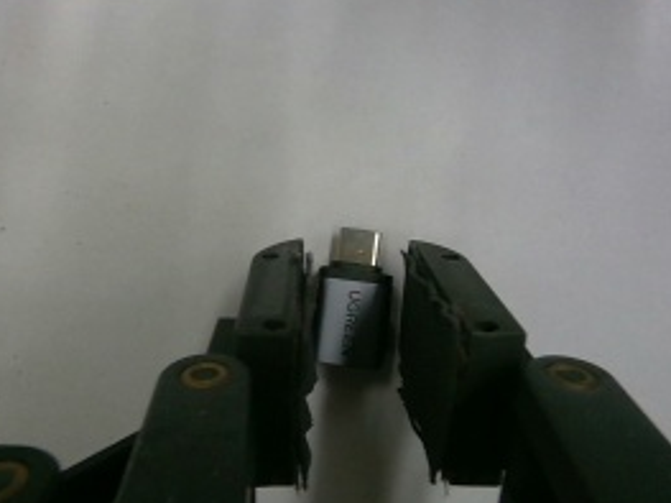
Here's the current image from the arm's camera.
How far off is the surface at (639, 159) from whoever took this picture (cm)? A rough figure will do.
Depth: 12 cm.
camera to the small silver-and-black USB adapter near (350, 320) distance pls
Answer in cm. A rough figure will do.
About 9 cm from the camera.
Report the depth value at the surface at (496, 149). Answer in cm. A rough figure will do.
I'd estimate 12 cm.
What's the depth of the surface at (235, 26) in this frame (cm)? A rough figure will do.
12 cm from the camera.
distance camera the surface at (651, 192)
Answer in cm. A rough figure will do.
It's roughly 12 cm from the lens.
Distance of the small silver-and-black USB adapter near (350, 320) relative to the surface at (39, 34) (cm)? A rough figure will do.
Roughly 9 cm.
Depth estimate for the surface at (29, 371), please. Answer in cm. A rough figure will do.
Approximately 10 cm.
